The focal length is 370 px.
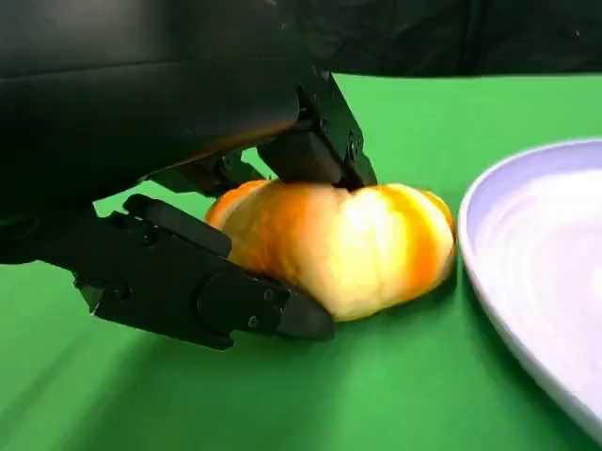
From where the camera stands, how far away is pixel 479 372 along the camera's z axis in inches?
4.78

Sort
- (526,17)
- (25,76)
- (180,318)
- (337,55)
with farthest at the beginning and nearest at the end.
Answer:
(337,55) > (526,17) > (180,318) > (25,76)

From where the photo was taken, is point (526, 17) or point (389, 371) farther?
point (526, 17)

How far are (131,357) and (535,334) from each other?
0.492ft

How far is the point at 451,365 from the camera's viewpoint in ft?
0.410

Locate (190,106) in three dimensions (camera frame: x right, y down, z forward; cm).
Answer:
(-2.1, -2.2, 6.8)

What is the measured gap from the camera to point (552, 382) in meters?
0.092

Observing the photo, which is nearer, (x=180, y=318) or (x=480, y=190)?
(x=180, y=318)

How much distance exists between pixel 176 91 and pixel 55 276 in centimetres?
17.1

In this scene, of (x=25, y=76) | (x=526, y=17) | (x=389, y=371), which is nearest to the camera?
(x=25, y=76)

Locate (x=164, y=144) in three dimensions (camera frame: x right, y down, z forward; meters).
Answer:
(-0.025, -0.015, 0.065)

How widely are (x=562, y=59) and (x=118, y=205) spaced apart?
733 mm

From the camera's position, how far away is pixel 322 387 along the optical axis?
0.406ft

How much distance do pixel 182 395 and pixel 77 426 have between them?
35mm

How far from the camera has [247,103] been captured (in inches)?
3.07

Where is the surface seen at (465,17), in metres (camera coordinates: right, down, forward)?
(0.272, -0.361, 0.628)

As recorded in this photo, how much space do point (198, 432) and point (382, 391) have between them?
0.196ft

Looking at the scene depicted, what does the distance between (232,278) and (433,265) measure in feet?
0.240

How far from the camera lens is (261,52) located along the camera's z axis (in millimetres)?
81

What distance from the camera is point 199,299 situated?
3.47 inches

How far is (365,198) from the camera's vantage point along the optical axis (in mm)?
126

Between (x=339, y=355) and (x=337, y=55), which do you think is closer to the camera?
(x=339, y=355)

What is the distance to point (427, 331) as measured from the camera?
137mm
